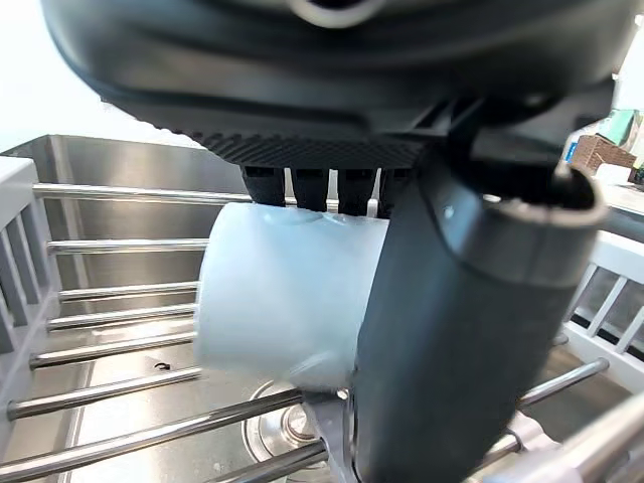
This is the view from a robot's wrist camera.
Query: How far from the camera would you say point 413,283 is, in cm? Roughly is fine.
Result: 5 centimeters
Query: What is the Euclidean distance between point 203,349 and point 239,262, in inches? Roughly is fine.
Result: 1 inch
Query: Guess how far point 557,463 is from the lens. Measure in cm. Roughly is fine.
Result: 6 centimeters
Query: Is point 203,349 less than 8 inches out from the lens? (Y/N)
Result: Y
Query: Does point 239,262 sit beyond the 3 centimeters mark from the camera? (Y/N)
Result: Y
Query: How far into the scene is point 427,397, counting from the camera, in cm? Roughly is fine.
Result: 5 centimeters
